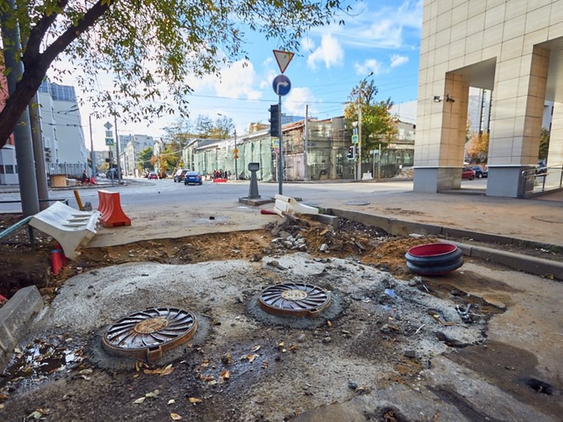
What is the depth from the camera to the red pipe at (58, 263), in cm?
451.2
